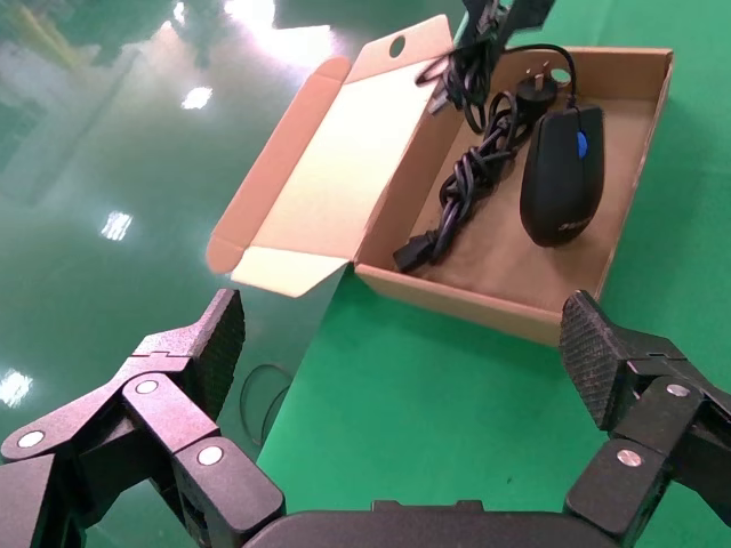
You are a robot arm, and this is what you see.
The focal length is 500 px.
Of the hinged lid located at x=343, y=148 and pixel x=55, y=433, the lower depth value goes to pixel x=55, y=433.
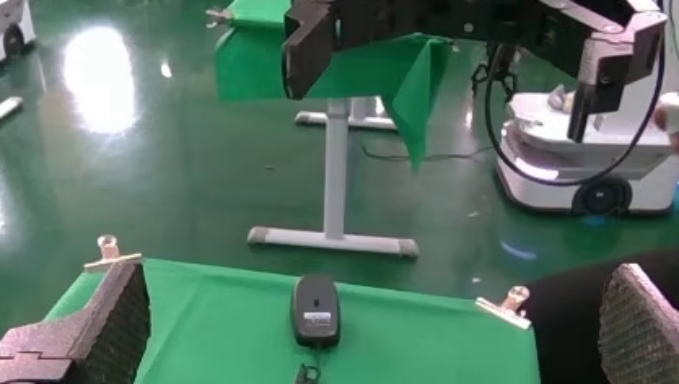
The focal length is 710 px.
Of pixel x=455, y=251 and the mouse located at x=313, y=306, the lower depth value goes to the mouse located at x=313, y=306.
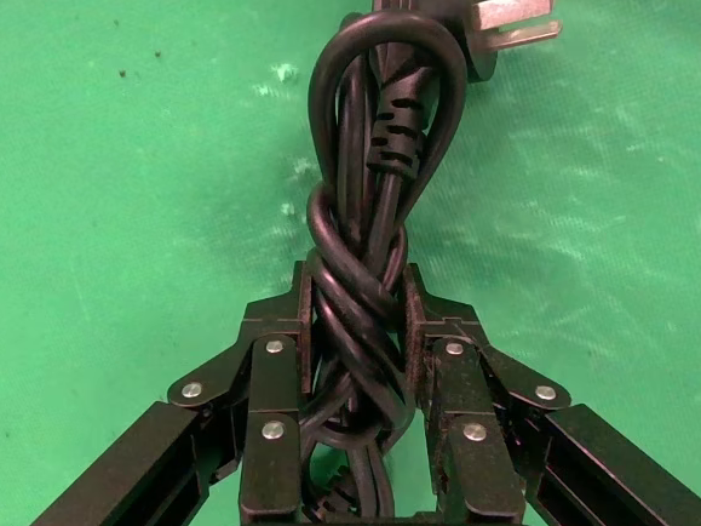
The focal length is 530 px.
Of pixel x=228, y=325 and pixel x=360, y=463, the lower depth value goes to pixel x=360, y=463.
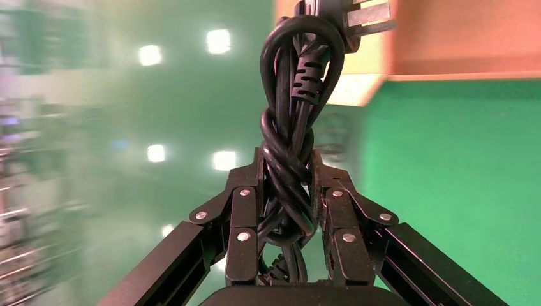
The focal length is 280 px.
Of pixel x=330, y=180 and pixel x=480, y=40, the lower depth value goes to pixel x=330, y=180.
